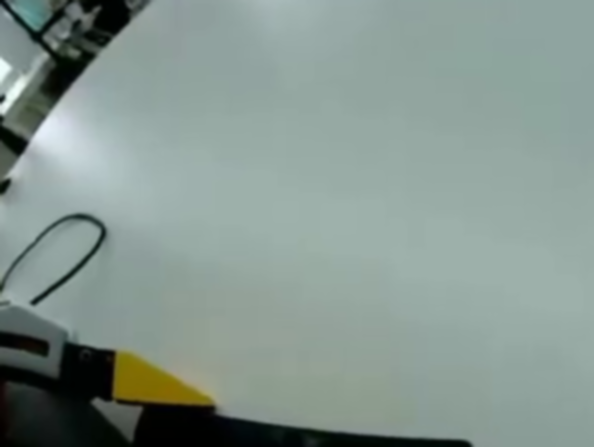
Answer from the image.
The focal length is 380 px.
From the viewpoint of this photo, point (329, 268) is 17.2 cm away.
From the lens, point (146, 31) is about 58.8 cm away.
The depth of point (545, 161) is 15.1 cm.
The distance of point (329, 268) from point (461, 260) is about 6.0 cm.
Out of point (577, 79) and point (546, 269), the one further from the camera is point (577, 79).
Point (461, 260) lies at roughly 14.6 cm from the camera.
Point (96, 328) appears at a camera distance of 22.6 cm.
